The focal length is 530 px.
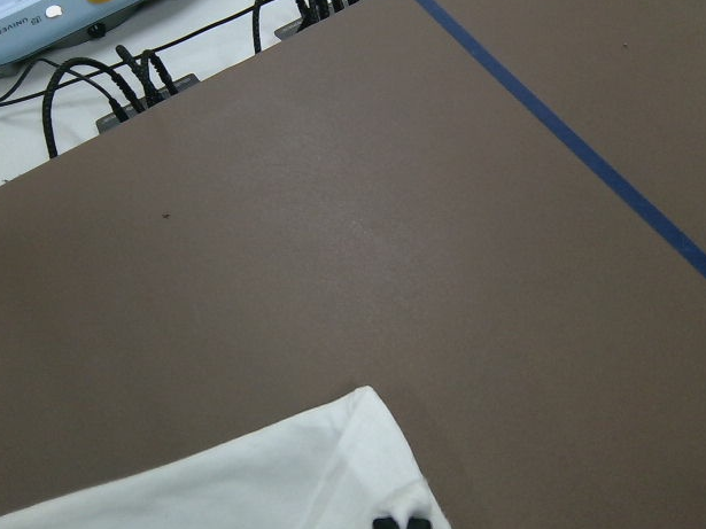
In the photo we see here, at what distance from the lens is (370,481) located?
0.735 ft

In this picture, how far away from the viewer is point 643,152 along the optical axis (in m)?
0.293

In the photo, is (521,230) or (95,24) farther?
(95,24)

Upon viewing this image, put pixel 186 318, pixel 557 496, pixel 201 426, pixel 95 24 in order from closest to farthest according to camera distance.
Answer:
pixel 557 496
pixel 201 426
pixel 186 318
pixel 95 24

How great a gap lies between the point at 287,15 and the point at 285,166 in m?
0.248

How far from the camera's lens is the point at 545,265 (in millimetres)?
268

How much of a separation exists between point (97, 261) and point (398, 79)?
208 mm

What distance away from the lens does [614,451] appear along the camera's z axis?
22.8cm

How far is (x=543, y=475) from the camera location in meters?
0.226

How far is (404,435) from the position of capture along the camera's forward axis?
0.238m

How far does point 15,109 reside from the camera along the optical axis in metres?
0.485

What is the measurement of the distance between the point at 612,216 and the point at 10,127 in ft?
1.622

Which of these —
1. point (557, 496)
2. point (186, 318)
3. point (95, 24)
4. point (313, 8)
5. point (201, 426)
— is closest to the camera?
point (557, 496)

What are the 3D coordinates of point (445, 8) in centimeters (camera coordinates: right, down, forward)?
(6.3, -17.2, 35.6)

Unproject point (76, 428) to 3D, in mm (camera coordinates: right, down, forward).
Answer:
(-131, 78, 252)

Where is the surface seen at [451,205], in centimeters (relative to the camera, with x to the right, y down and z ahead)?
(5.4, -3.2, 28.8)

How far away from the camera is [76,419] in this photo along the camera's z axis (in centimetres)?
25.4

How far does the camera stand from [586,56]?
1.073 feet

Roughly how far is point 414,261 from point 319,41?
0.174 metres

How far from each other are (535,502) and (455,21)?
291 millimetres

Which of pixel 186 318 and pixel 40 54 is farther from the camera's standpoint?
pixel 40 54

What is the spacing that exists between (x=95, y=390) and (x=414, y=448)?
0.511 feet

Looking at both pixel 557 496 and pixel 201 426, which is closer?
pixel 557 496
